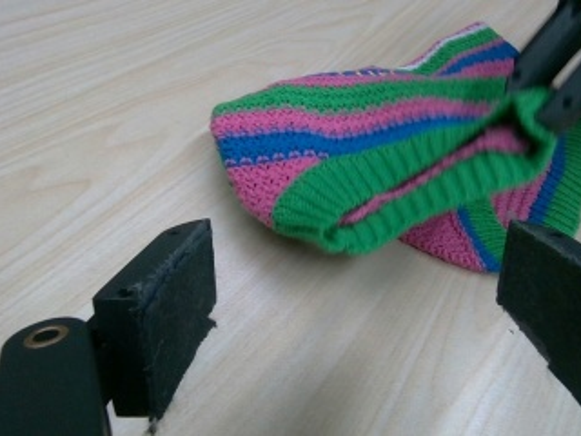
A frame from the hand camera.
Q: What's the 3D distance the hat located at (347, 128) to the surface at (313, 278), in mm?
A: 66
Q: In terms of distance to the camera, which is greater: the surface at (117, 349) or the surface at (313, 278)?
A: surface at (313, 278)
Q: Which is farther out, the surface at (189, 55) or the surface at (547, 386)?
A: surface at (189, 55)
Q: Let me know the depth of the surface at (376, 220). Answer in mm.
A: 148
Q: Determine whether the hat located at (347, 128) is positioned at a distance of less than 70 millimetres from the camera. Write 1 for yes and 0 for no.
A: 0
